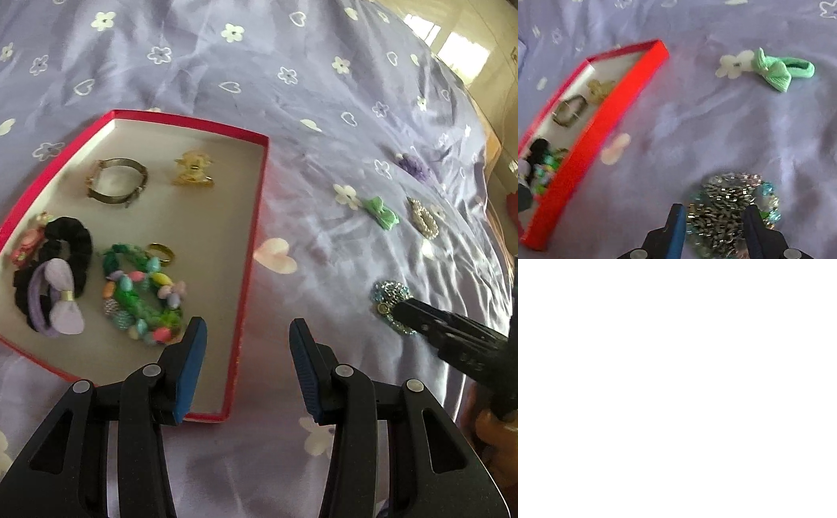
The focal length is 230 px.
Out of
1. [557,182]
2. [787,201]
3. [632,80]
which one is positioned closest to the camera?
[787,201]

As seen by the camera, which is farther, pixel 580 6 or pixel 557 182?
pixel 580 6

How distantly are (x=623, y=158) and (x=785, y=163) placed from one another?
0.139 metres

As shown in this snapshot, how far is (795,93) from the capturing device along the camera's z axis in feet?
0.524

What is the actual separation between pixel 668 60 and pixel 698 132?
14.1cm

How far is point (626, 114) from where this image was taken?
25.7 cm

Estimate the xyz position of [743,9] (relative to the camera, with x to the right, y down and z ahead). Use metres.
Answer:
(0.081, -0.162, 0.274)

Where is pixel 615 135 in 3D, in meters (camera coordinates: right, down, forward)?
(-0.066, 0.005, 0.242)

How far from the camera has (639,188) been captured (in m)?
0.173

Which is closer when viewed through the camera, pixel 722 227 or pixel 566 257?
pixel 722 227

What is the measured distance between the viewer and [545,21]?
55.9cm

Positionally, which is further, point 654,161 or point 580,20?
point 580,20

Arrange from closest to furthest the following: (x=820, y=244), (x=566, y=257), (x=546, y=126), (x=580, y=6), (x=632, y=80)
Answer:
(x=820, y=244)
(x=566, y=257)
(x=632, y=80)
(x=546, y=126)
(x=580, y=6)

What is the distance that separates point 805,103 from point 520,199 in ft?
0.766

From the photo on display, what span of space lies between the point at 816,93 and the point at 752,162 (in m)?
0.074

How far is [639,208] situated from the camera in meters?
0.159

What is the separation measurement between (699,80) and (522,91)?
60.2cm

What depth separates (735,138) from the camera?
163mm

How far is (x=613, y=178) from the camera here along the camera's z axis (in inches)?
7.66

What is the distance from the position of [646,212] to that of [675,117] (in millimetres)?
90

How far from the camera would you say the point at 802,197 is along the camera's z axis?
0.112 meters

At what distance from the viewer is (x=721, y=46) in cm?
24.8

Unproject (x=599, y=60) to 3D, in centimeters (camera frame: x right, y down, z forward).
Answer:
(-14.7, -12.8, 40.6)
